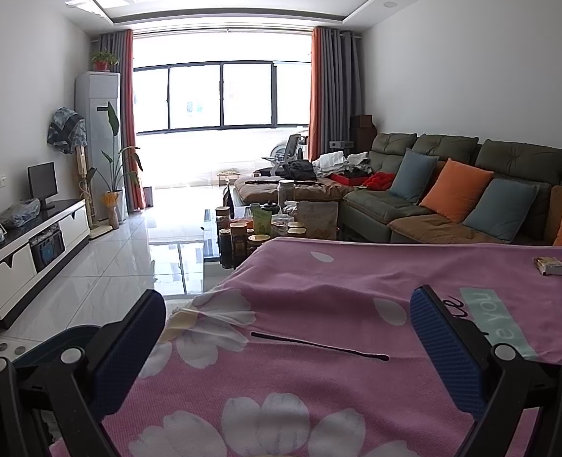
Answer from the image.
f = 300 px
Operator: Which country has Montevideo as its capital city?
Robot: Uruguay
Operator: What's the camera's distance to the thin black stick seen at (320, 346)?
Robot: Its depth is about 0.8 ft.
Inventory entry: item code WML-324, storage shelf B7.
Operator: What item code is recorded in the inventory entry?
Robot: WML-324
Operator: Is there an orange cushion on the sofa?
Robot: Yes, there is an orange cushion on the sofa.
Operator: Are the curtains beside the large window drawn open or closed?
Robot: The curtains are drawn open.
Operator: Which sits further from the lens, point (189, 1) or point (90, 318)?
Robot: Point (189, 1) is deeper.
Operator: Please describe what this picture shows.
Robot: The picture shows a bright living room with a sofa, a low television cabinet and large windows, viewed over a pink floral cloth with two dark gripper fingers in the foreground.
